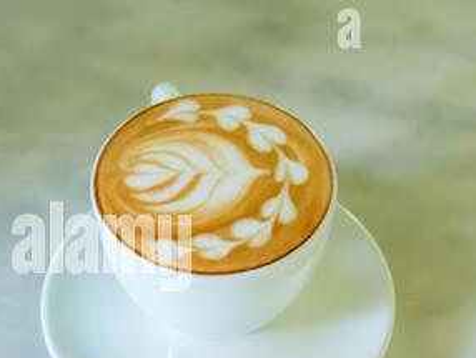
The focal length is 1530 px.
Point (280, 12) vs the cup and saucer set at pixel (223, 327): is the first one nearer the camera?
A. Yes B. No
B.
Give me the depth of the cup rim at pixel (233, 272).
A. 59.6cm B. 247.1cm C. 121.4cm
A.
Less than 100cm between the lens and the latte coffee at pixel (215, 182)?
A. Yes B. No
A.
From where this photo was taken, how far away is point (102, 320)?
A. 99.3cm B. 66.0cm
B.
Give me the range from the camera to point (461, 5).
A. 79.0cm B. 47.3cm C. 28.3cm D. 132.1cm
A.
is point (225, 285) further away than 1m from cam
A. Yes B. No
B.
